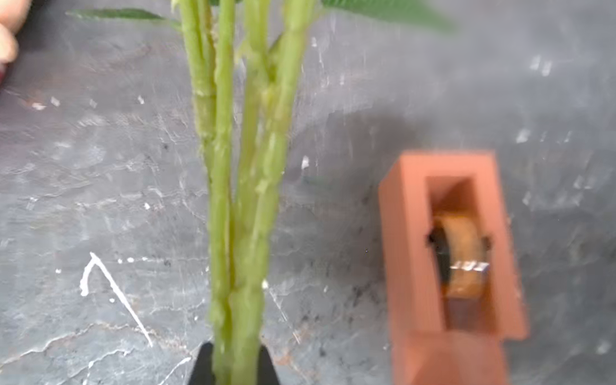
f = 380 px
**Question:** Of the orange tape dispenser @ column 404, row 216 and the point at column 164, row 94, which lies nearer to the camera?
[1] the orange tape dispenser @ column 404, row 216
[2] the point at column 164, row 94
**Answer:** [1] the orange tape dispenser @ column 404, row 216

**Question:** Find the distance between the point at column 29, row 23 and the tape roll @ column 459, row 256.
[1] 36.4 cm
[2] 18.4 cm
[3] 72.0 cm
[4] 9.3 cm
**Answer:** [1] 36.4 cm

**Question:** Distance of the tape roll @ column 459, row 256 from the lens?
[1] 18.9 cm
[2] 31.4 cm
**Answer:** [1] 18.9 cm

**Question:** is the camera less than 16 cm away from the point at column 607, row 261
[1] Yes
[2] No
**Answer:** [2] No

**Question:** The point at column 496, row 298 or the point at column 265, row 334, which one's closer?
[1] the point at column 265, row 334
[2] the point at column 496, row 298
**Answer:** [2] the point at column 496, row 298

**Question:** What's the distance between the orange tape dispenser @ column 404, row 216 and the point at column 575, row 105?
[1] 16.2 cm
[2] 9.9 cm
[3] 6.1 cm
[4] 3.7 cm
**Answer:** [1] 16.2 cm

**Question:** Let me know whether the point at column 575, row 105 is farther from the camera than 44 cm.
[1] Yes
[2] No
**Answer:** [2] No

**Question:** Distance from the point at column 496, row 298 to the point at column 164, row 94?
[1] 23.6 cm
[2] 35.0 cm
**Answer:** [1] 23.6 cm

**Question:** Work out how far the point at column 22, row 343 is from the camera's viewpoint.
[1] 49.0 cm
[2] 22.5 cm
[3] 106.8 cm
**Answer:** [2] 22.5 cm

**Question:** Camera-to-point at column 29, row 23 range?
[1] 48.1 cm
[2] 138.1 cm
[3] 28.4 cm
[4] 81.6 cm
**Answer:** [3] 28.4 cm

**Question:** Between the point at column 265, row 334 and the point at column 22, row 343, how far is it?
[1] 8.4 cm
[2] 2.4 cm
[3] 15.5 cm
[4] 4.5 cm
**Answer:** [3] 15.5 cm

